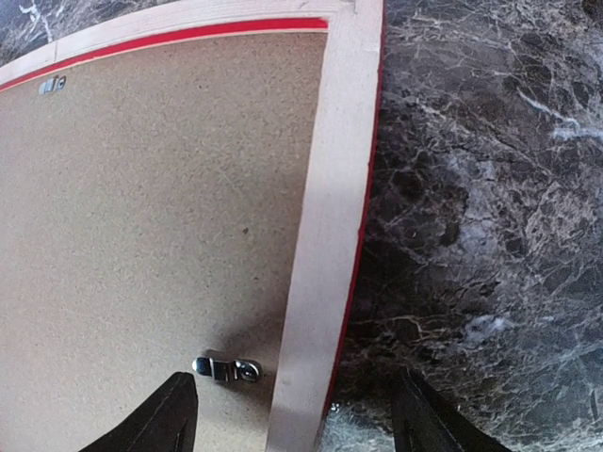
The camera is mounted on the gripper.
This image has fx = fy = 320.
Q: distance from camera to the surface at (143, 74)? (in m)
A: The surface at (143, 74) is at a depth of 0.120m.
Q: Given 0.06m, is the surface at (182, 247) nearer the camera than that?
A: no
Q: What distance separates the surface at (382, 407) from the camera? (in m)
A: The surface at (382, 407) sits 0.099m from the camera.
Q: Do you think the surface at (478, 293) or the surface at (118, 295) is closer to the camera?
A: Between the surface at (118, 295) and the surface at (478, 293), the nearer to the camera turns out to be the surface at (478, 293).
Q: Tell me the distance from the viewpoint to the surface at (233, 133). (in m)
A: By my estimate, the surface at (233, 133) is 0.108m from the camera.
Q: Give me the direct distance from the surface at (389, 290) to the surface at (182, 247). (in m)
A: The surface at (182, 247) lies at a distance from the surface at (389, 290) of about 0.073m.
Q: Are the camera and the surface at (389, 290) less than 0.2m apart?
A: yes
